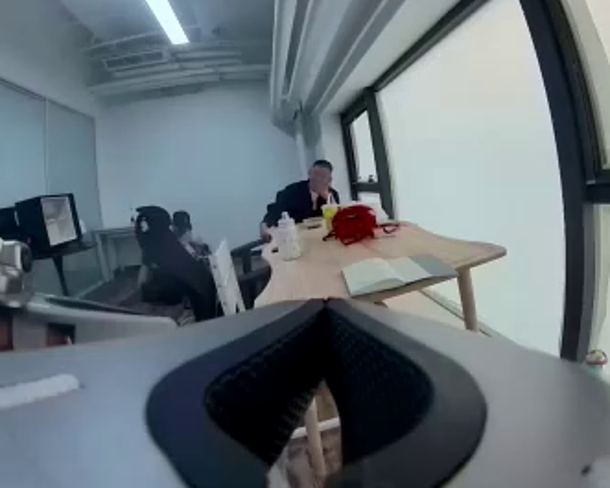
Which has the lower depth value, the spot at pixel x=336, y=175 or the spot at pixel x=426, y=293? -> The spot at pixel x=426, y=293.
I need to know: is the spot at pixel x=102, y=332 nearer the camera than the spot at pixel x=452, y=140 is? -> Yes.
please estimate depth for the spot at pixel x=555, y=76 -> 56 centimeters.
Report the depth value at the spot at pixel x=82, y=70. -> 273 centimeters.
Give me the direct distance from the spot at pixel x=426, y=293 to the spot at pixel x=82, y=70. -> 478 centimeters.
